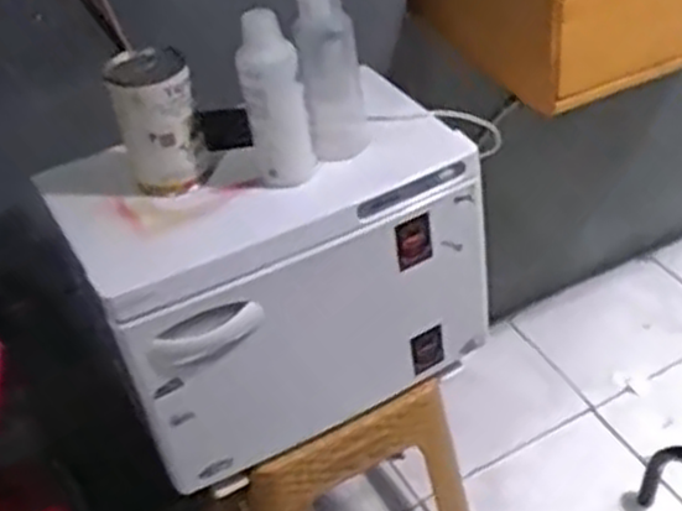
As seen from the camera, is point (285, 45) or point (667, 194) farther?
point (667, 194)

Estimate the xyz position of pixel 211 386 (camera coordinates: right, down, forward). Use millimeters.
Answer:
(-141, 145, 1041)

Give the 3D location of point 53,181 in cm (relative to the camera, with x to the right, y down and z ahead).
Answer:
(-31.3, -8.1, 108.2)

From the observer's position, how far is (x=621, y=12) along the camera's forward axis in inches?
46.52

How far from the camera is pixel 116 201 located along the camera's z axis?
102.9 cm

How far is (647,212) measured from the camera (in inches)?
82.06

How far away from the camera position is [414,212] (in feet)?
3.458

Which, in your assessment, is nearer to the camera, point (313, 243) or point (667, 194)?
point (313, 243)

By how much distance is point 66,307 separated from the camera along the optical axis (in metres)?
1.193

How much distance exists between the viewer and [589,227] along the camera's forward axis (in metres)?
2.059

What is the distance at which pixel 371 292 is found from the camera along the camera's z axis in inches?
42.72

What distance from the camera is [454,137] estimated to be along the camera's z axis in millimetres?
1150

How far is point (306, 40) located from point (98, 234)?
29.7 centimetres

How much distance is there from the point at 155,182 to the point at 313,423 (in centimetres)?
34.8

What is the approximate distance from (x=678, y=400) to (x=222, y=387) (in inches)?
41.78

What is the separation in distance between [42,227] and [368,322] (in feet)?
1.315

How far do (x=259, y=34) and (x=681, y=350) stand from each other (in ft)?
3.999

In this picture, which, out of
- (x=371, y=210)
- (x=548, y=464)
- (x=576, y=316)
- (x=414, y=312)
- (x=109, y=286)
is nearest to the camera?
(x=109, y=286)

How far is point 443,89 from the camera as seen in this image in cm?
155.9

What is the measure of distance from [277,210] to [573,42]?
18.18 inches

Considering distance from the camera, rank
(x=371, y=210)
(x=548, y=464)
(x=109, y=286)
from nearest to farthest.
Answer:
(x=109, y=286)
(x=371, y=210)
(x=548, y=464)

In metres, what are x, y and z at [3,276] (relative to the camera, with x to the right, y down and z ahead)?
(-0.397, 0.026, 1.167)
